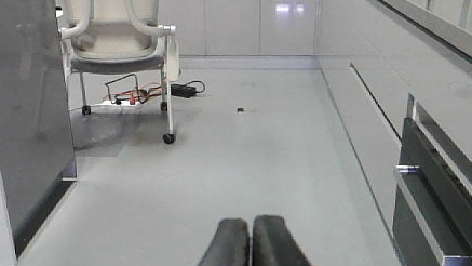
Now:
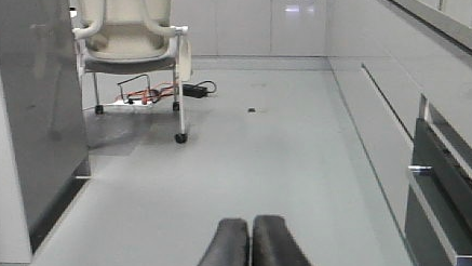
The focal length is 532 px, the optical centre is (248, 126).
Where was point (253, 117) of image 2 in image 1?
[242, 117]
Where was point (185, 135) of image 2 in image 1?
[173, 136]
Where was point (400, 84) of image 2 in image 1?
[388, 84]
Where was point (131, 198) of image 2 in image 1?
[118, 199]
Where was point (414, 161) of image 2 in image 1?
[401, 161]
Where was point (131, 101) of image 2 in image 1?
[118, 101]
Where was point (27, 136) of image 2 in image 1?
[12, 138]
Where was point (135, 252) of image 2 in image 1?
[122, 254]
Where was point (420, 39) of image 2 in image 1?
[408, 38]
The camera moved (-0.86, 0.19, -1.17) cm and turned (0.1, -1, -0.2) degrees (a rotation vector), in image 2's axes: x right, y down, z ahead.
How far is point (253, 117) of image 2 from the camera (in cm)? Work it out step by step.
Same point in image 1: (242, 117)
Lens distortion: small
With the camera's turn undone = (242, 117) rotated by (-0.1, 1, 0.2) degrees = (251, 118)
Parallax in x = 251 - 253 = -2 px, too small to triangulate
Depth by eye ≈ 298.6 cm
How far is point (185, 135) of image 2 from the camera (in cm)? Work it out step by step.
Same point in image 1: (173, 136)
Lens distortion: small
With the camera's turn undone = (173, 136) rotated by (-0.1, 1, 0.2) degrees = (182, 137)
Parallax in x = 182 - 185 = -3 px, too small to triangulate
Depth by eye ≈ 268.1 cm
